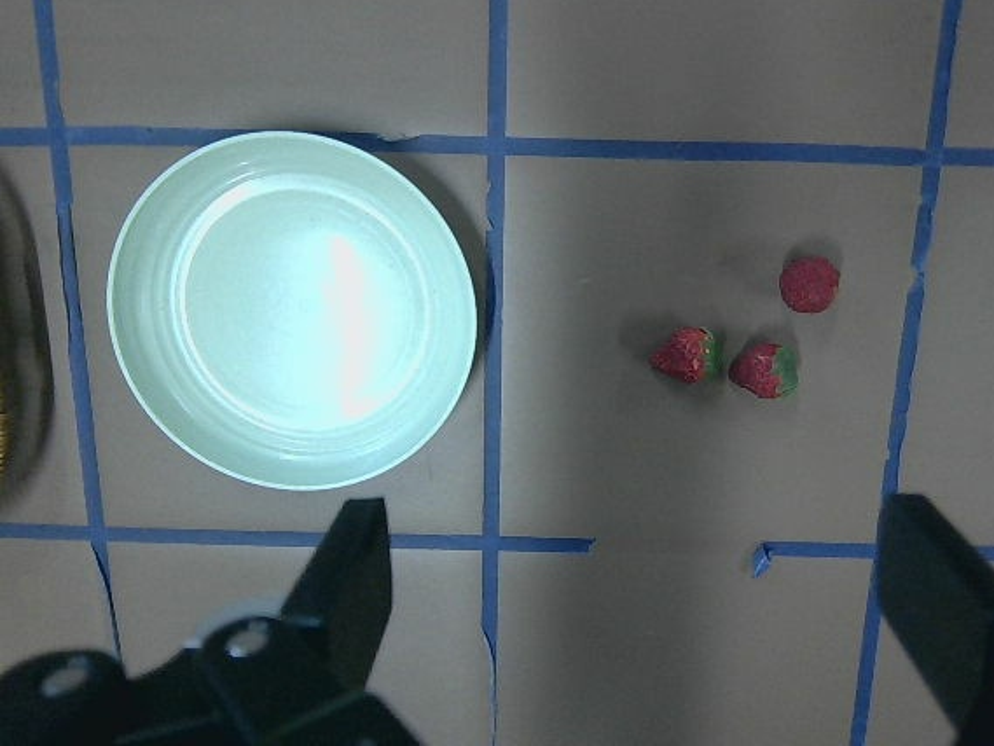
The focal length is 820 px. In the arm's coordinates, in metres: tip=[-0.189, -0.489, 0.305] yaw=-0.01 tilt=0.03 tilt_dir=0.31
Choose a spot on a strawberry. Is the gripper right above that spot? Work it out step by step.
Strawberry: pixel (689, 353)
Going straight down, the gripper lands at: (592, 285)
Error right in the image ≈ 0.050 m
Error up in the image ≈ -0.034 m
Image right, in the arm's axes = (cos(yaw), sin(yaw)) = (cos(-0.01), sin(-0.01)) = (1.000, -0.010)
Image up, in the arm's axes = (-sin(yaw), cos(yaw)) = (0.010, 1.000)
Move = error right × image right + error up × image up = 0.050 × (1.000, -0.010) + (-0.034) × (0.010, 1.000) = (0.050, -0.035) m
New position = tip + move = (-0.189, -0.489) + (0.050, -0.035) = (-0.139, -0.524) m
Distance to move = √(0.050² + (-0.035)²) = 0.061 m
Lined up (within 0.02 m)? 0.061 ≥ 0.02, so no
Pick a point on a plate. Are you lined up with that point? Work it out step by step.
Plate: pixel (292, 310)
Going straight down, the gripper lands at: (592, 285)
Error right in the image ≈ -0.166 m
Error up in the image ≈ -0.010 m
Image right, in the arm's axes = (cos(yaw), sin(yaw)) = (cos(-0.01), sin(-0.01)) = (1.000, -0.010)
Image up, in the arm's axes = (-sin(yaw), cos(yaw)) = (0.010, 1.000)
Move = error right × image right + error up × image up = -0.166 × (1.000, -0.010) + (-0.010) × (0.010, 1.000) = (-0.166, -0.008) m
New position = tip + move = (-0.189, -0.489) + (-0.166, -0.008) = (-0.355, -0.497) m
Distance to move = √((-0.166)² + (-0.008)²) = 0.166 m
Lined up (within 0.02 m)? 0.166 ≥ 0.02, so no
